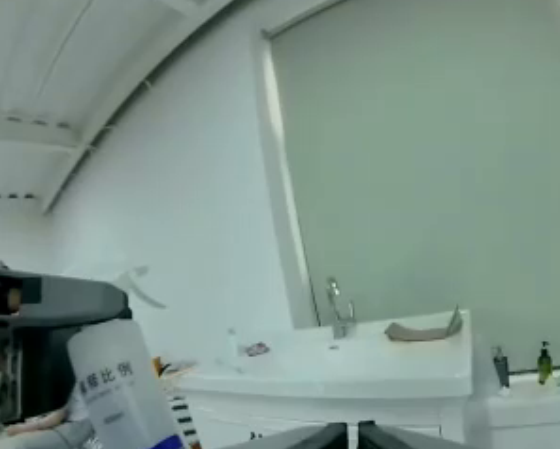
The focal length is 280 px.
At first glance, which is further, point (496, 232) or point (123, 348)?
point (496, 232)

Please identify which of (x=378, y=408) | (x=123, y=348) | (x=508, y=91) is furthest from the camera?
(x=508, y=91)

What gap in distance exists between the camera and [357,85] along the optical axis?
1.359 metres

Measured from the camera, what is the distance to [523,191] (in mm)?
892

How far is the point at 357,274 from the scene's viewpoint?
1.296 meters

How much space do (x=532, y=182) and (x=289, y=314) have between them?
1220mm

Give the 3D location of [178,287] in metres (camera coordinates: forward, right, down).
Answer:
(1.789, -0.649, 0.378)

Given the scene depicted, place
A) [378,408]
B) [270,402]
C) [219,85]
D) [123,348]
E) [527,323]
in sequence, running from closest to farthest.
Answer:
[123,348] → [378,408] → [270,402] → [527,323] → [219,85]

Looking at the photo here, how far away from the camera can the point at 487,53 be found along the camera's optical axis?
1.000 m

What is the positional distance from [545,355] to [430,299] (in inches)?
22.26

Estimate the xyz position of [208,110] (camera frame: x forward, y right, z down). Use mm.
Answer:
(1699, -431, -666)

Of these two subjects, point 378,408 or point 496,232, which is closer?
point 378,408

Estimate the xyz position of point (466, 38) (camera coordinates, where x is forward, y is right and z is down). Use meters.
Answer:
(1.056, 0.795, -0.914)

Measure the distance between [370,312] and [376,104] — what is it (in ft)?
3.289

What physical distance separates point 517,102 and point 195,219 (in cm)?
172.7

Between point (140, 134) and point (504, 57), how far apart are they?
2.337 m

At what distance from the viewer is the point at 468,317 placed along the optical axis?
791mm

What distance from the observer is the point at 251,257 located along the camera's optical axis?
1.427 metres

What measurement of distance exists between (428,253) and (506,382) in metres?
0.648

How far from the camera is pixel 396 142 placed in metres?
1.225

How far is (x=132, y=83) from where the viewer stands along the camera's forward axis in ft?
6.928

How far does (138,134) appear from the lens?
2192 millimetres

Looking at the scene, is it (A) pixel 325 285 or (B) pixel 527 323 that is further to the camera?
(A) pixel 325 285
